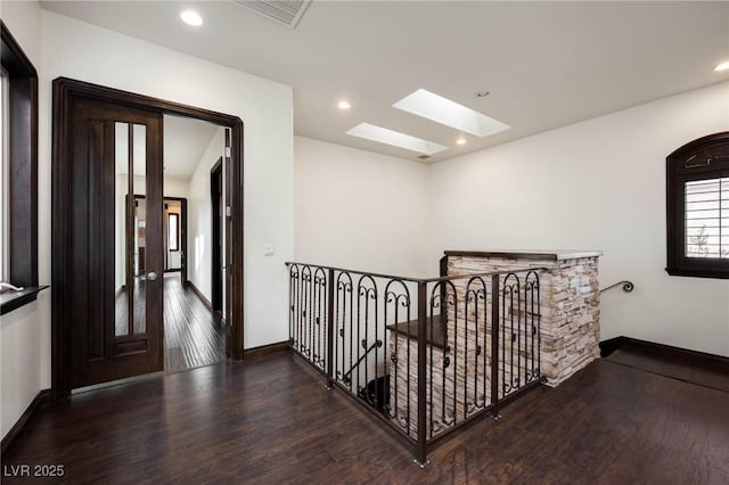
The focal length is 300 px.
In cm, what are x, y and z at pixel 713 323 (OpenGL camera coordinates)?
(390, -91, -334)

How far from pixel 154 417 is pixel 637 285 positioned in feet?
17.6

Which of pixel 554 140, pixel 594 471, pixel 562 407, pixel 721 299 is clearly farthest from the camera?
pixel 554 140

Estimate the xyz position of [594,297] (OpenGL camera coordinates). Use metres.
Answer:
(2.53, -0.61, -3.29)

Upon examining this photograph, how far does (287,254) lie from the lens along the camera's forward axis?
3434mm

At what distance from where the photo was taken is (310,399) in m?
2.34

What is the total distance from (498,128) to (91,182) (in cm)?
516

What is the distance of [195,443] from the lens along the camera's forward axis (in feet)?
6.01

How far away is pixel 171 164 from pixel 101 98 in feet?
15.2

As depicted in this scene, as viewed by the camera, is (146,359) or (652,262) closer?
(146,359)

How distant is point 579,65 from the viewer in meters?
3.00

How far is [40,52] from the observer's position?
88.4 inches

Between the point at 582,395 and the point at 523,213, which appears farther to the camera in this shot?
the point at 523,213

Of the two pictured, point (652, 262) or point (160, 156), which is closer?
point (160, 156)

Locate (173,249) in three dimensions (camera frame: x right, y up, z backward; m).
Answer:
(-7.06, -0.27, -11.06)

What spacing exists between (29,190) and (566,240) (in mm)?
6022

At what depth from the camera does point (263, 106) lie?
3260 millimetres

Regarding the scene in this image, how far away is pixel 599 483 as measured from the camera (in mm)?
1586

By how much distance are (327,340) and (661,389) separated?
293cm

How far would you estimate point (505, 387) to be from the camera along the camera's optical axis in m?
2.48

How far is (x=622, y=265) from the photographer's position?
4023mm

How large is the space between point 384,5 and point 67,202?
2.87 m

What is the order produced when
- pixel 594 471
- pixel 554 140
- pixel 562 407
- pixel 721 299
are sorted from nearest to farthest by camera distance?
pixel 594 471
pixel 562 407
pixel 721 299
pixel 554 140
